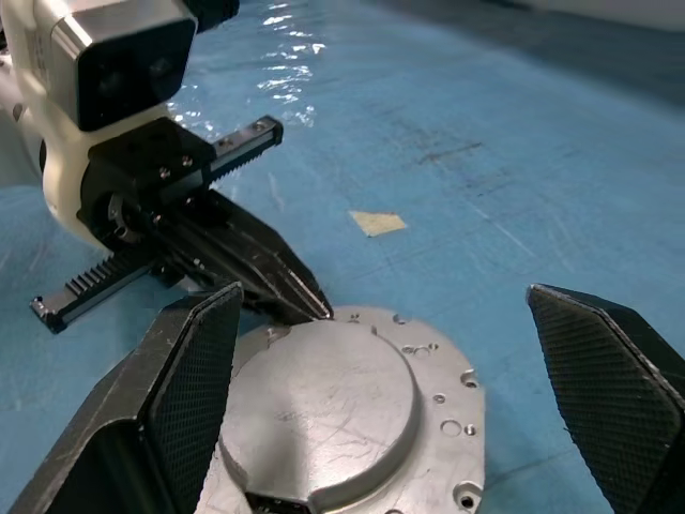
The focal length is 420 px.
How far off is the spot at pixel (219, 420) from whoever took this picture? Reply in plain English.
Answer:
The depth of the spot at pixel (219, 420) is 8.5 cm.
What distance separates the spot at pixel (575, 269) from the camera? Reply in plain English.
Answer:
The picture puts the spot at pixel (575, 269) at a depth of 21.4 cm.
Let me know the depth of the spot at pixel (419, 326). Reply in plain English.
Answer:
The range from the camera to the spot at pixel (419, 326) is 14.5 cm.
